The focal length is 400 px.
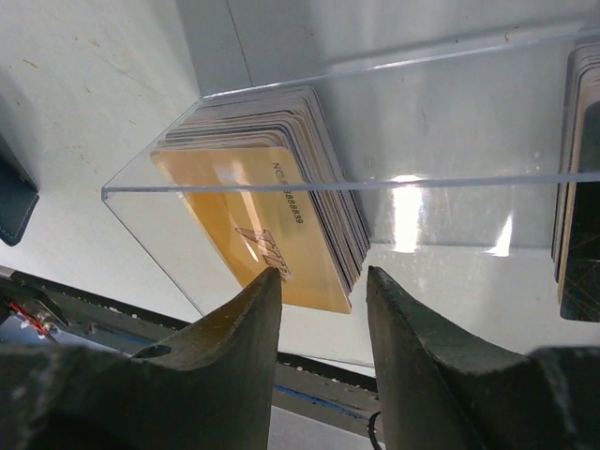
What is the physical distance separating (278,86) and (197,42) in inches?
1.37

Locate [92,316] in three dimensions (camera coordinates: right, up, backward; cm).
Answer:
(-23.1, -10.2, -46.2)

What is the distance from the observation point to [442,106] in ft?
0.440

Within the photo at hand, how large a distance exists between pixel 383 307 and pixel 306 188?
4.3cm

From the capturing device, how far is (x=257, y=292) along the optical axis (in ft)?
0.369

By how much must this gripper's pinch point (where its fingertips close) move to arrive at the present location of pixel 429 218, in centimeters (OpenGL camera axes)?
(4.8, 2.0, -2.4)

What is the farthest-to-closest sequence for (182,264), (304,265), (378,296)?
(182,264) > (304,265) > (378,296)

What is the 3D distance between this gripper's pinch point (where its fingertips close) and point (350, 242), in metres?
0.026

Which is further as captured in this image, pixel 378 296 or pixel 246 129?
pixel 246 129

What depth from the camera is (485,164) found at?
0.143m

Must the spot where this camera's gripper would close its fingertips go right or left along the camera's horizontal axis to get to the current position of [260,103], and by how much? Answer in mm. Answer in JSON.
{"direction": "left", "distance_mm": 23}

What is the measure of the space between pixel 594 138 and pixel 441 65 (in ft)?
0.170

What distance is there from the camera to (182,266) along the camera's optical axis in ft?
0.970

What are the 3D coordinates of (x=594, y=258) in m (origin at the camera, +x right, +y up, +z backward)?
(0.088, -0.010, -0.114)

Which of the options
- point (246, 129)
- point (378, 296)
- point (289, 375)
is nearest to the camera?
point (378, 296)

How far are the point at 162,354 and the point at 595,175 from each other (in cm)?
10.3

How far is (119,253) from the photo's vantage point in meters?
0.321

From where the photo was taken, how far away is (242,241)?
0.516ft

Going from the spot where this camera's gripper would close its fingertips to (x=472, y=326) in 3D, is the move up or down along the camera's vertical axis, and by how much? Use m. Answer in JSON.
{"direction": "down", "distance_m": 0.039}

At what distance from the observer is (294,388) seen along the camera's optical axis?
1.272ft

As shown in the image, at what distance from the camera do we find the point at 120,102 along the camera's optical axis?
0.196 m

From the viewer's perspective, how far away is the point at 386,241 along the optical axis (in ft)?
0.635

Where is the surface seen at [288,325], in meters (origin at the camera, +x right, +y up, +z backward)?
(-0.008, -0.076, -0.302)

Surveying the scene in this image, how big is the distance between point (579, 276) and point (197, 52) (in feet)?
0.512

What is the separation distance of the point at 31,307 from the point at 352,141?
1.621ft

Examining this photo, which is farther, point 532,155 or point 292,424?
point 292,424

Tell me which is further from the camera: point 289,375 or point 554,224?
point 289,375
